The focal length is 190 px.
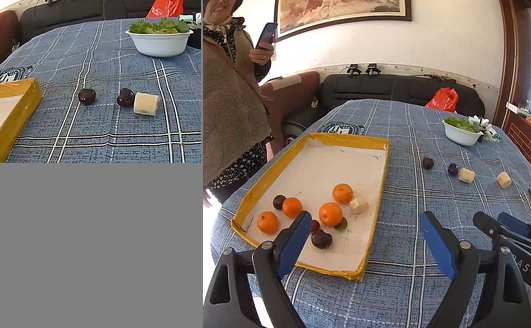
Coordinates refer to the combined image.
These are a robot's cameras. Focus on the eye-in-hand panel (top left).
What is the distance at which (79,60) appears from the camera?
18.55 inches

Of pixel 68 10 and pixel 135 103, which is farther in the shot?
pixel 68 10

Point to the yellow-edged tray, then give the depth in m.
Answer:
(9,123), 0.256 m

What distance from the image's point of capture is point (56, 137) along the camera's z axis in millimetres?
259

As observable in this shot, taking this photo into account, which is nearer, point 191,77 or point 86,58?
point 191,77

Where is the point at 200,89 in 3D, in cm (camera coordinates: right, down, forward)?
(16.5, 0.4, 29.0)

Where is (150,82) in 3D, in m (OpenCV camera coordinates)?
(0.089, -0.001, 0.337)

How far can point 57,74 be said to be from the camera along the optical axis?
0.438 metres

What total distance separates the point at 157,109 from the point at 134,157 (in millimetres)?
92

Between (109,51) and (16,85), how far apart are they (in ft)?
0.788

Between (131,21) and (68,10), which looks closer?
(131,21)

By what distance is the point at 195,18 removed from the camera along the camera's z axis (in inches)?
16.96

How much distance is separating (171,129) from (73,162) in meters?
0.133

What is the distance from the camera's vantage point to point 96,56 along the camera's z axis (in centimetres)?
47.3

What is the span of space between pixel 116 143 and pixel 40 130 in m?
0.123

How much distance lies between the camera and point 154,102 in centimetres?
25.0

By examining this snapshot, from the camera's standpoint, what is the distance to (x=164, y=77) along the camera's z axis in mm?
337

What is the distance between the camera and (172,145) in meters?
0.210
